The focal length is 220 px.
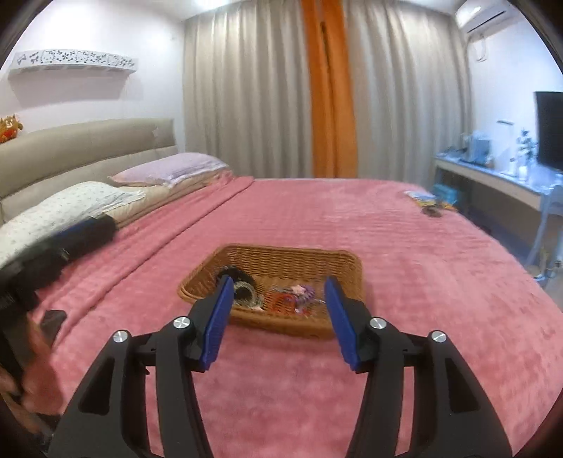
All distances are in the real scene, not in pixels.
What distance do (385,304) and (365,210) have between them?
529mm

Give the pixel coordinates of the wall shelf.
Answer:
[73, 62]

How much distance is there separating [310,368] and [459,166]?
6.127 ft

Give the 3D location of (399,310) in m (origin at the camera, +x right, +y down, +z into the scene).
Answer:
(0.204, 0.139, 0.314)

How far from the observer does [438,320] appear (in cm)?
27.0

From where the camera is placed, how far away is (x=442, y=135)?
157.0 centimetres

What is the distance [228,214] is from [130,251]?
0.417 meters

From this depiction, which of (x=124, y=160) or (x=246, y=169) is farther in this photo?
(x=246, y=169)

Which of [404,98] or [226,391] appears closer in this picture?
[226,391]

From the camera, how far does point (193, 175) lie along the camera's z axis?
3.708 feet

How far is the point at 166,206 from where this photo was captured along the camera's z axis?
2.841 ft

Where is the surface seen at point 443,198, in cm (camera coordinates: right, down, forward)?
(139.2, -25.9, 145.4)

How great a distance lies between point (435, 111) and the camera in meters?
1.503

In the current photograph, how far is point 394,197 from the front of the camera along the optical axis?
96.5cm

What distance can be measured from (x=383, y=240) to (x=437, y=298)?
260 millimetres

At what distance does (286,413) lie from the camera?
180 millimetres

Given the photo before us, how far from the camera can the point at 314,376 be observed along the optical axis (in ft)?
0.743

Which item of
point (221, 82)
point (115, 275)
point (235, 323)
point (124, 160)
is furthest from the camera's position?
point (221, 82)
